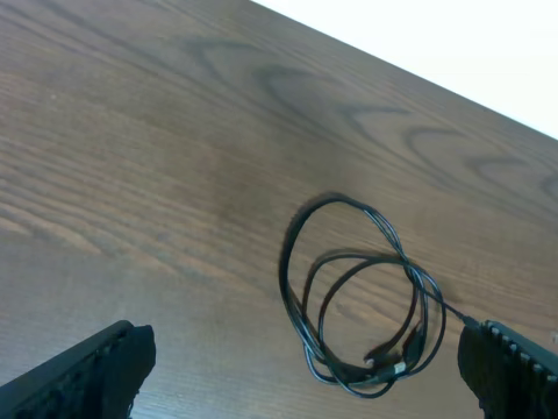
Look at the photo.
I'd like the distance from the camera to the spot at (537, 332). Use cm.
46.5cm.
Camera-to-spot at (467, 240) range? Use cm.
47.5cm.
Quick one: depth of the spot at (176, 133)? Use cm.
41.7cm.
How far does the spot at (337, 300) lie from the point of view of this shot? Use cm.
41.1cm.
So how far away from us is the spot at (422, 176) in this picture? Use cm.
48.3cm.
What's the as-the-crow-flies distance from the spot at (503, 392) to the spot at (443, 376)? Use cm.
39.5cm.
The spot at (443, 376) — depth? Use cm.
41.7cm.
